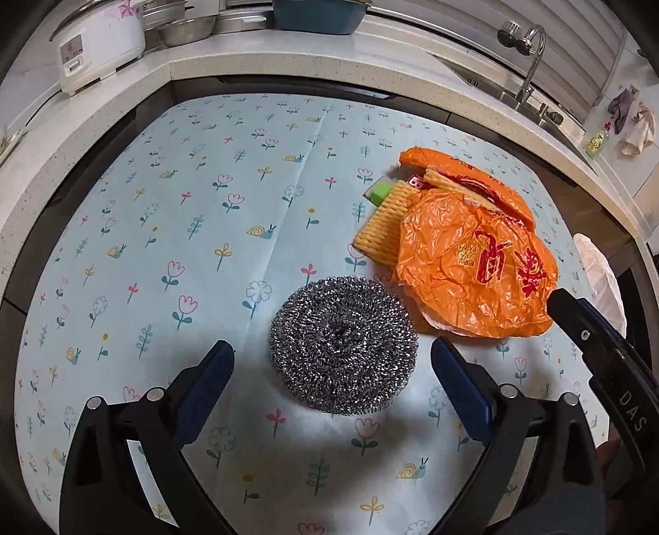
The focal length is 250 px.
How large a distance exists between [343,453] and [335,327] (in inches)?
3.07

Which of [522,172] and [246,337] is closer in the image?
[246,337]

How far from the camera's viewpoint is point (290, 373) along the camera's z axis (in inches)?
4.24

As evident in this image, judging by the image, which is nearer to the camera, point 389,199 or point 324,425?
point 324,425

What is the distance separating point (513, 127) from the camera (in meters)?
0.320

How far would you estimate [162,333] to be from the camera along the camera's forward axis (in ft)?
0.444

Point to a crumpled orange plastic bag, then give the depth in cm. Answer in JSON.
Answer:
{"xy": [473, 263], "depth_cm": 14.4}

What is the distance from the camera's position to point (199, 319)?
0.475 feet

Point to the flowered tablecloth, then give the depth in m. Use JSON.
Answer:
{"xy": [206, 205], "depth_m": 0.194}

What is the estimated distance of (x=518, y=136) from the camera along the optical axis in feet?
1.085

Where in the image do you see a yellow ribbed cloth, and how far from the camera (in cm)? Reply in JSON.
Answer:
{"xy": [381, 224], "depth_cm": 18.3}

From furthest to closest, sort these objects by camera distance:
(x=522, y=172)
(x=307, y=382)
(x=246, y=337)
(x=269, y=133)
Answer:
(x=522, y=172), (x=269, y=133), (x=246, y=337), (x=307, y=382)

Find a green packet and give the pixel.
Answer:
(381, 191)

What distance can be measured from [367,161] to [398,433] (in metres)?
0.246

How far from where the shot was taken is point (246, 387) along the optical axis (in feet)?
0.421

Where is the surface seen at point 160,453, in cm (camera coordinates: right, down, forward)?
(-4.4, 4.8, 4.0)

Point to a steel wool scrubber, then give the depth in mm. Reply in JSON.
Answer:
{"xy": [344, 343], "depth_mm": 111}

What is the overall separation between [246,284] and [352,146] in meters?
0.195

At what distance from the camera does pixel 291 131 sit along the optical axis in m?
0.268

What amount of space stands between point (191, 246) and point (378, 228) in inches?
5.57

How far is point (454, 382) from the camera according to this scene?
3.34 inches

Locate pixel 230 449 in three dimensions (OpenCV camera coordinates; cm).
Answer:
(-5.6, 10.3, 10.7)
